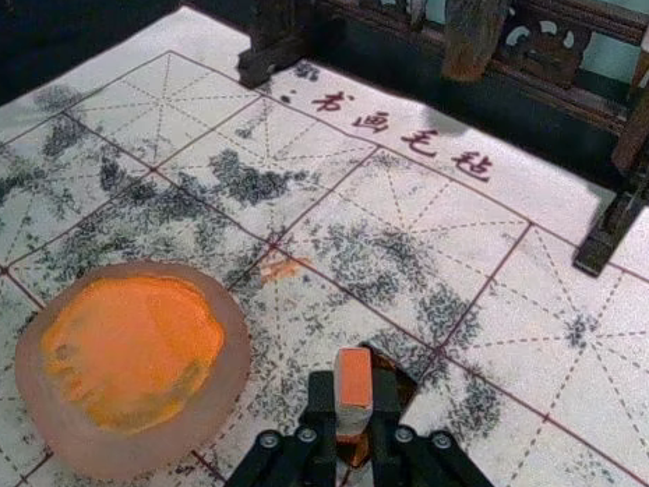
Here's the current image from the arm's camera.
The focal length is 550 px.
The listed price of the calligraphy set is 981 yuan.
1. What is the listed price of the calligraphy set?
The listed price of the calligraphy set is 981 yuan.
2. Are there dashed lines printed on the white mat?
Yes, there are.
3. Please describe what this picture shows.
A gripper holds a small block with an orange top above an ink-stained white calligraphy mat, beside a round pinkish dish containing orange material and near a dark wooden stand.
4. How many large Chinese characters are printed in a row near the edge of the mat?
There are four large Chinese characters.
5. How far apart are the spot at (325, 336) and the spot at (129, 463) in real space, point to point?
approximately 95 mm
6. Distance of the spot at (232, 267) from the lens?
approximately 283 mm
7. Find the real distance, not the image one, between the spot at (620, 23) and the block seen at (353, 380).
approximately 204 mm
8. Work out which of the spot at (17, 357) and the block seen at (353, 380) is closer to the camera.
the block seen at (353, 380)
